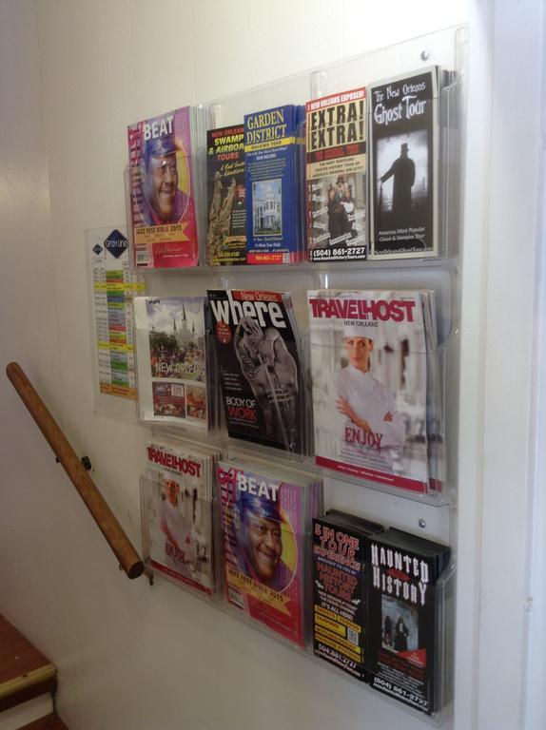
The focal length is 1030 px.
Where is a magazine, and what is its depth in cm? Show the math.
Location: (265, 544)
Opposite edges: (252, 464), (281, 635)
Apparent size = √((281 - 252)² + (635 - 464)²) = 173 px
True size ≈ 25.8 cm
Distance = focal length × true size / apparent size = 1030 × 25.8 / 173 = 153.6 cm
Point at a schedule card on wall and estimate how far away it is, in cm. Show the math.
Location: (114, 310)
Opposite edges: (108, 228), (120, 395)
Apparent size = √((120 - 108)² + (395 - 228)²) = 167 px
True size ≈ 31.0 cm
Distance = focal length × true size / apparent size = 1030 × 31.0 / 167 = 191.2 cm
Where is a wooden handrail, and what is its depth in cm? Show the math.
Location: (76, 474)
Opposite edges: (9, 364), (139, 575)
Apparent size = √((139 - 9)² + (575 - 364)²) = 248 px
True size ≈ 47.4 cm
Distance = focal length × true size / apparent size = 1030 × 47.4 / 248 = 196.9 cm
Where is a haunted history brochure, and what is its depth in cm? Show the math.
Location: (405, 617)
Opposite edges: (401, 531), (411, 706)
Apparent size = √((411 - 401)² + (706 - 531)²) = 175 px
True size ≈ 22.8 cm
Distance = focal length × true size / apparent size = 1030 × 22.8 / 175 = 134.2 cm
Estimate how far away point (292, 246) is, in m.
1.421
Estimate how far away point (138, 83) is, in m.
1.751
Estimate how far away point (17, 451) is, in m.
2.411
